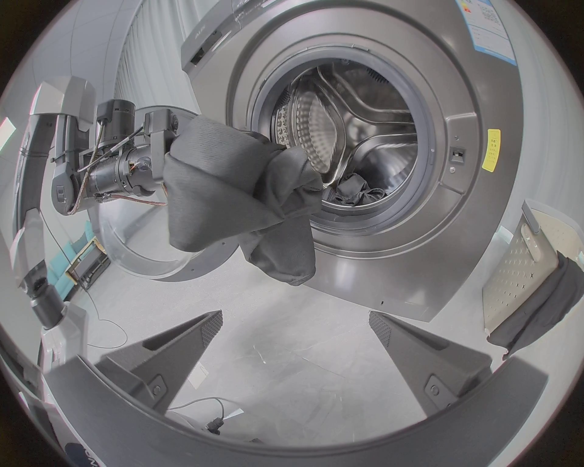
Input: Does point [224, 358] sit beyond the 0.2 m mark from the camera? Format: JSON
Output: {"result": true}
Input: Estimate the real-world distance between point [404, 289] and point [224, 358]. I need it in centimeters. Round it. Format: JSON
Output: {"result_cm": 54}
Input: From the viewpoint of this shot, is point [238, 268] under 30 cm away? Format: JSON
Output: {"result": false}
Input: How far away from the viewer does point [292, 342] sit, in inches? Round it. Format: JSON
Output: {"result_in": 16}
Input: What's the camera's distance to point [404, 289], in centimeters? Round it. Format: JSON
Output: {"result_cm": 31}
